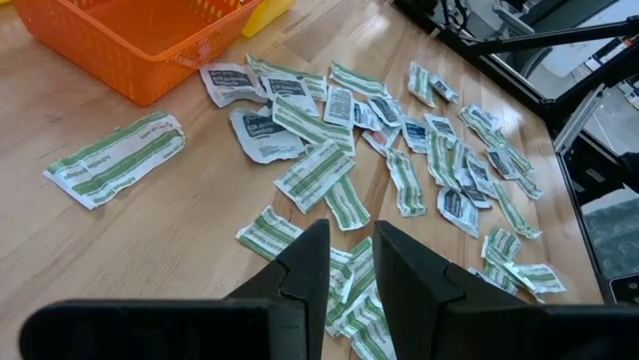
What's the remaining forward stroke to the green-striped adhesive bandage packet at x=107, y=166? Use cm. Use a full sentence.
In the pointing direction, the distance still to close between the jaws and the green-striped adhesive bandage packet at x=107, y=166 is 9.3 centimetres.

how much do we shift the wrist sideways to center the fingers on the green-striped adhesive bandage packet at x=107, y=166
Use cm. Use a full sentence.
The lateral move that lines the hand up with the green-striped adhesive bandage packet at x=107, y=166 is 14.3 centimetres left.

